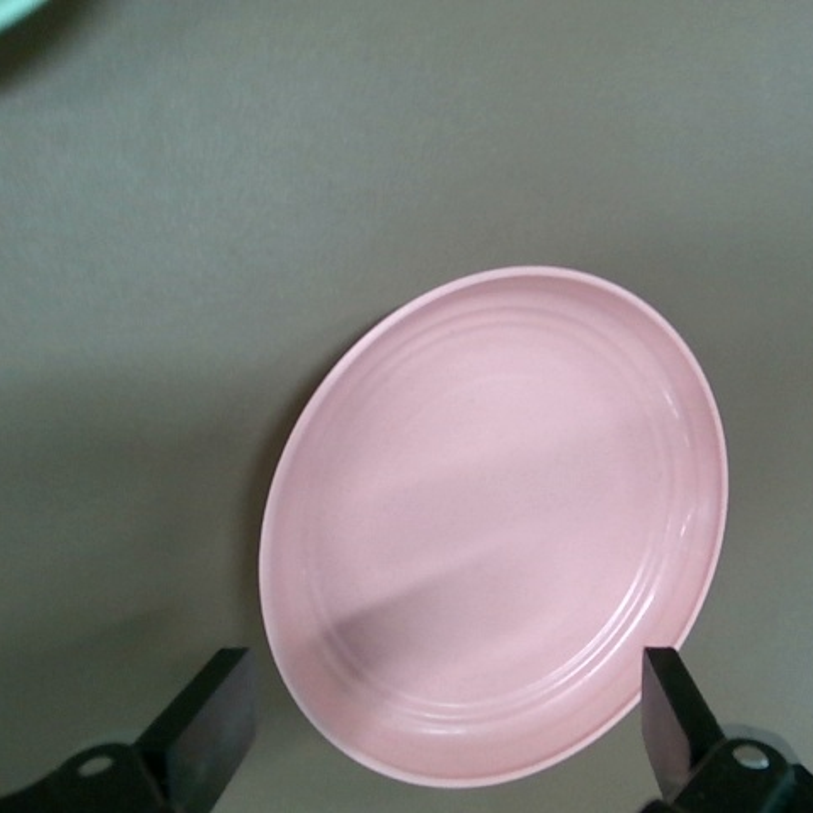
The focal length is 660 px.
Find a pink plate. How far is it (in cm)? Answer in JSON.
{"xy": [495, 525], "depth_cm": 26.1}
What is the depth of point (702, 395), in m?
0.275
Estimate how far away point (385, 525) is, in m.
0.238
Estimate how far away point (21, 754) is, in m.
0.196
